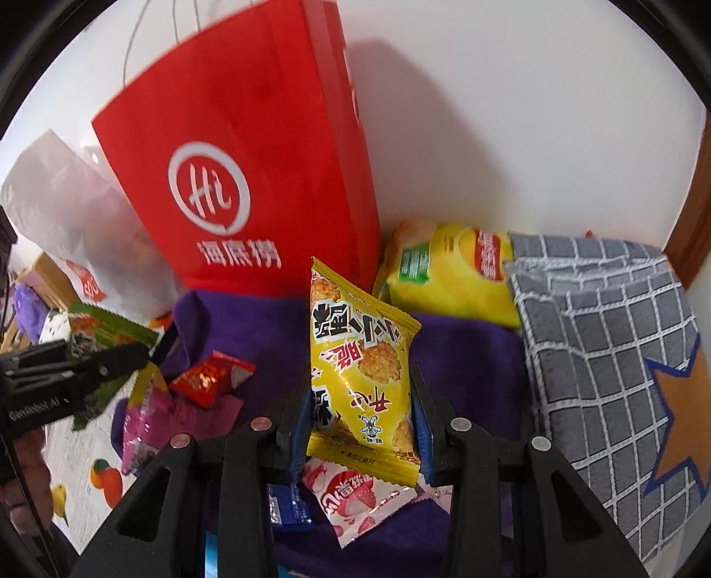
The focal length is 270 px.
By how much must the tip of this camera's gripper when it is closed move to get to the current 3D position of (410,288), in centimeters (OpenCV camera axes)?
(4.1, -4.9, 10.5)

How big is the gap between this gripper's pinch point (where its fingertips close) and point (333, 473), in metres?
0.082

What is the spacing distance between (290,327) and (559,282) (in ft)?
0.842

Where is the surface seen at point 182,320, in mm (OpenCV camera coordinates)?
(-198, 20, 256)

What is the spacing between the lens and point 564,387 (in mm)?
136

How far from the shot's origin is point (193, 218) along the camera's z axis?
0.646ft

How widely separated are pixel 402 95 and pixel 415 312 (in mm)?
196

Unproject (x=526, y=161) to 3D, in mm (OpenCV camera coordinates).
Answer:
(165, -141, 211)

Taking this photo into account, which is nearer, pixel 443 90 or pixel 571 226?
pixel 443 90

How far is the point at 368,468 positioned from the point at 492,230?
27.7 centimetres

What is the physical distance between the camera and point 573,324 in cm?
18.9

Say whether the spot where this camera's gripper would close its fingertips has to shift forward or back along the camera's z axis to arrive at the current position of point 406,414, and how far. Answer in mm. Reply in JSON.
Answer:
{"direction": "back", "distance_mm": 40}

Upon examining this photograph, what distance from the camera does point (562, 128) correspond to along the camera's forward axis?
171mm

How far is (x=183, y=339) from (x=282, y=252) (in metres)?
0.158

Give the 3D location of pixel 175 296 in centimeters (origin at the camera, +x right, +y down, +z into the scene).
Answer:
(-24.5, -0.8, 30.2)

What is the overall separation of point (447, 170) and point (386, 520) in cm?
30.5

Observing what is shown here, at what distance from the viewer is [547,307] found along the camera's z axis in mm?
175

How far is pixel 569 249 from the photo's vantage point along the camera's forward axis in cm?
20.9

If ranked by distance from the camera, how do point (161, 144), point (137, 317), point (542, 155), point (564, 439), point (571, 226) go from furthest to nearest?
point (137, 317)
point (571, 226)
point (542, 155)
point (161, 144)
point (564, 439)

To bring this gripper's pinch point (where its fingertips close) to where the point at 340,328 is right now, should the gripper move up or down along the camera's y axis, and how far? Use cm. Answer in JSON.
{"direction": "up", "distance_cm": 2.7}

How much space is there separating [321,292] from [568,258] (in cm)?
24.0

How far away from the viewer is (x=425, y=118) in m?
0.205

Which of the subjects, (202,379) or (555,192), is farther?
(555,192)

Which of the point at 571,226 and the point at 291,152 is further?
the point at 571,226

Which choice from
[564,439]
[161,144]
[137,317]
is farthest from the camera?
[137,317]

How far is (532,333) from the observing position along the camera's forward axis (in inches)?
6.47

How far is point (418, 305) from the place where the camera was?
0.765 ft
